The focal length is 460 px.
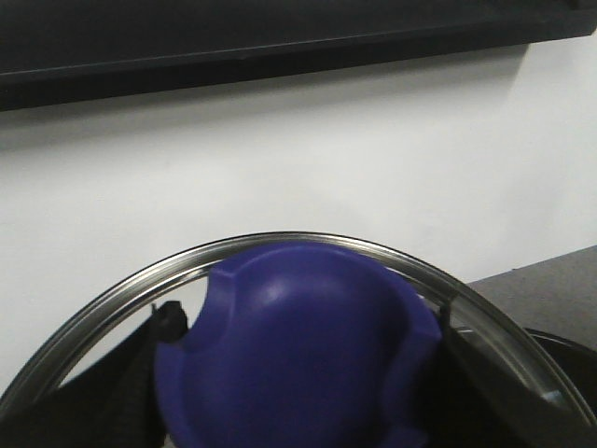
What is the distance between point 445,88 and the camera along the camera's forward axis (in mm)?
450

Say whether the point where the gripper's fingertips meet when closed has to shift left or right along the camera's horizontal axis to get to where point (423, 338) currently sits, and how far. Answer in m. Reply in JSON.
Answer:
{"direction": "right", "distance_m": 0.027}

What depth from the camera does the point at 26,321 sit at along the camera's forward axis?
1.301 feet

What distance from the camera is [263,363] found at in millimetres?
99

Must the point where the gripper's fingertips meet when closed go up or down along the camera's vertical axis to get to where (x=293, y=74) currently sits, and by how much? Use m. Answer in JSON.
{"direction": "up", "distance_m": 0.124}

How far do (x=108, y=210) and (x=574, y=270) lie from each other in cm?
56.2

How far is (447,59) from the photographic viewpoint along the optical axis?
1.436 ft

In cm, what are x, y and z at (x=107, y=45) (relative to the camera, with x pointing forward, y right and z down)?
(27.7, -11.4, -9.6)

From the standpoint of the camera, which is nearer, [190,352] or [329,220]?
[190,352]

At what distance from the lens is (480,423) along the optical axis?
7.5cm

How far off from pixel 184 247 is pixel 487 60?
0.343m

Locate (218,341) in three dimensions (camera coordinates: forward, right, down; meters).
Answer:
(0.097, -0.017, 0.028)

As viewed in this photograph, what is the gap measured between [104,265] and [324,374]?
0.346 meters

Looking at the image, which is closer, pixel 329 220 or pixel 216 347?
pixel 216 347

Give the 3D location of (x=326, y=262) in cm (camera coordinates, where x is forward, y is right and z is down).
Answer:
(11.2, 0.7, 1.4)

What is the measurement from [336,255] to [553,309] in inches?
20.66

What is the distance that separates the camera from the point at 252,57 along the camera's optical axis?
0.299 metres

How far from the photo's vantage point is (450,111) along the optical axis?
46.4 cm

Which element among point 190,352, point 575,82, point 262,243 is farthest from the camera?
point 575,82

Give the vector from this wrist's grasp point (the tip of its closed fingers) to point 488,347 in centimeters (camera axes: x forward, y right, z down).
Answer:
(3.0, 6.0, 1.2)

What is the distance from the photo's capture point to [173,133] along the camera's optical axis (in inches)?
14.63

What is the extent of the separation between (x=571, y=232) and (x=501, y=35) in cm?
36.5

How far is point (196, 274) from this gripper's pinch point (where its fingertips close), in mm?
70

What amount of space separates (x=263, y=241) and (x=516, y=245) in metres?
0.501

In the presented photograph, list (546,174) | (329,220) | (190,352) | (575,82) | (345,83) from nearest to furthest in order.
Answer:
1. (190,352)
2. (345,83)
3. (329,220)
4. (575,82)
5. (546,174)

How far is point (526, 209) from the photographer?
56.7 centimetres
